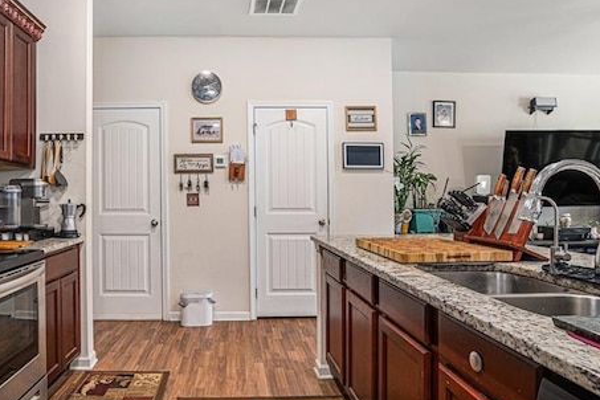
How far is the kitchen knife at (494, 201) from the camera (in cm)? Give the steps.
Edge pixels: (504, 174), (486, 233)
True span across the line of sight ≈ 28.5 cm
Span in pixels = √((504 - 486)² + (233 - 174)²) = 62 px
Focal length ≈ 450 px
Depth = focal length · true span / span in pixels = 450 · 28.5 / 62 = 206.9 cm
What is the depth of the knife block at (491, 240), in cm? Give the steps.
Edge pixels: (469, 231), (548, 259)
True span across the line of sight ≈ 34.2 cm
Span in pixels = √((548 - 469)² + (259 - 231)²) = 84 px
Depth = focal length · true span / span in pixels = 450 · 34.2 / 84 = 183.2 cm
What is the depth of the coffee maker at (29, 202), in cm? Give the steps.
Edge pixels: (30, 178), (30, 227)
True span across the line of sight ≈ 32.2 cm
Span in pixels = 227 - 178 = 49 px
Depth = focal length · true span / span in pixels = 450 · 32.2 / 49 = 295.7 cm
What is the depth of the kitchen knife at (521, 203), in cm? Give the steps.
Edge pixels: (530, 168), (512, 234)
True span across the line of sight ≈ 28.6 cm
Span in pixels = √((530 - 512)² + (234 - 168)²) = 68 px
Depth = focal length · true span / span in pixels = 450 · 28.6 / 68 = 189.3 cm
